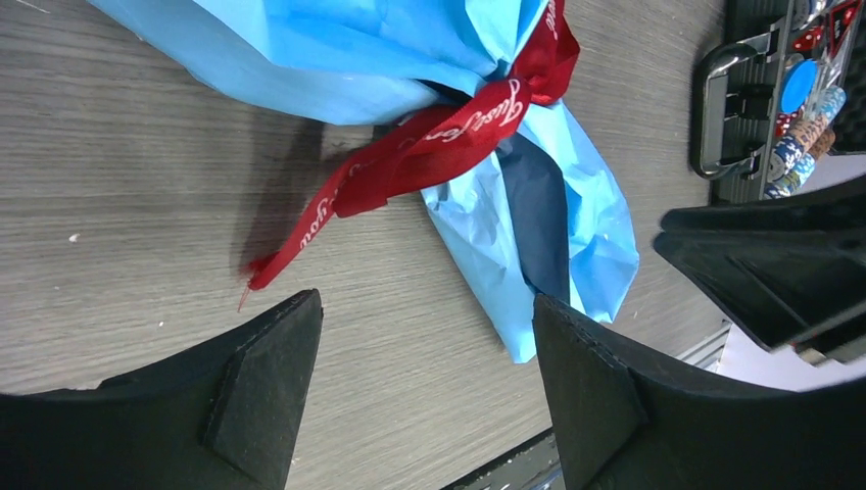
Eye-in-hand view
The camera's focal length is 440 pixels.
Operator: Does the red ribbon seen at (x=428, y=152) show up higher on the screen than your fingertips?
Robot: yes
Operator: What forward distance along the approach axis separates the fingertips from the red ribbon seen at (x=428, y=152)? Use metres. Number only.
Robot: 0.058
